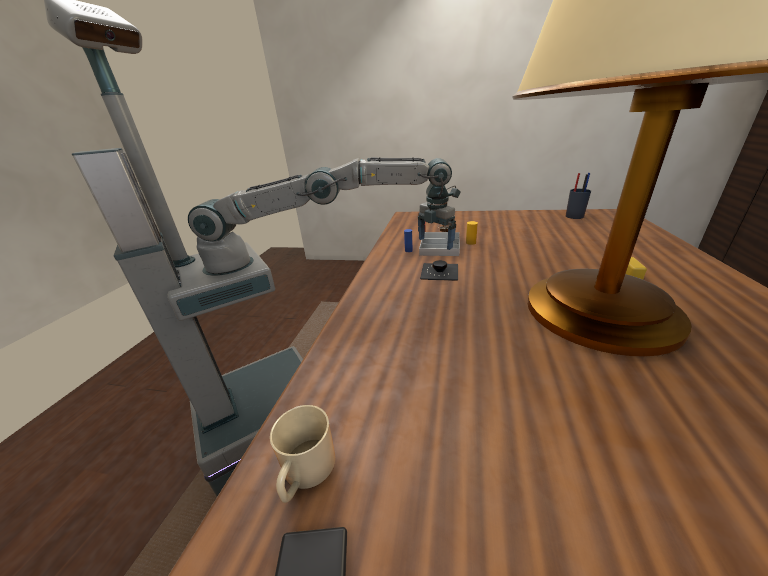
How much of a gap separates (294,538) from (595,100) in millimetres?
2888

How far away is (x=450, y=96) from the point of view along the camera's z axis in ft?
7.652

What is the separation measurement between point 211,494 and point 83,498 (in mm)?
527

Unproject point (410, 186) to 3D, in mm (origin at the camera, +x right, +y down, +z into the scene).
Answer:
(231, -883, 2707)

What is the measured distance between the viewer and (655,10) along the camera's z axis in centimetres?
41.5

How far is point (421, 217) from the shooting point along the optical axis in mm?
1031

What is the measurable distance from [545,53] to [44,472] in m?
2.291

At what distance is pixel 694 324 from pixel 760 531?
1.707 ft

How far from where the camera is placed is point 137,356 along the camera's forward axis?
202.4cm

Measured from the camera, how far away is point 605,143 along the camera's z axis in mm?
2279

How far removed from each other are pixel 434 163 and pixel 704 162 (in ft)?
8.417

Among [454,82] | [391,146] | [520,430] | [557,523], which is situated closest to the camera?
[557,523]

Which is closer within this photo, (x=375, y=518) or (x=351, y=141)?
(x=375, y=518)

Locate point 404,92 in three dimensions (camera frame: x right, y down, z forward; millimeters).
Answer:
(157, -1495, 2379)

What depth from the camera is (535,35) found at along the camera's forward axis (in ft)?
6.799

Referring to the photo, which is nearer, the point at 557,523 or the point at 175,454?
the point at 557,523

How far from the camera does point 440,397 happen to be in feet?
2.068

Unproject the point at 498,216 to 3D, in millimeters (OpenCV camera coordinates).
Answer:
(614, -383, 1668)

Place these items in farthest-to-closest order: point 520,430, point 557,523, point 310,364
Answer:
point 310,364
point 520,430
point 557,523

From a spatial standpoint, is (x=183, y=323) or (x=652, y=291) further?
(x=183, y=323)

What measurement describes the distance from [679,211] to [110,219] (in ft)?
11.168

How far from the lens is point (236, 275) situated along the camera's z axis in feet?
3.283

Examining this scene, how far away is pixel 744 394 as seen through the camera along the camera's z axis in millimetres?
588
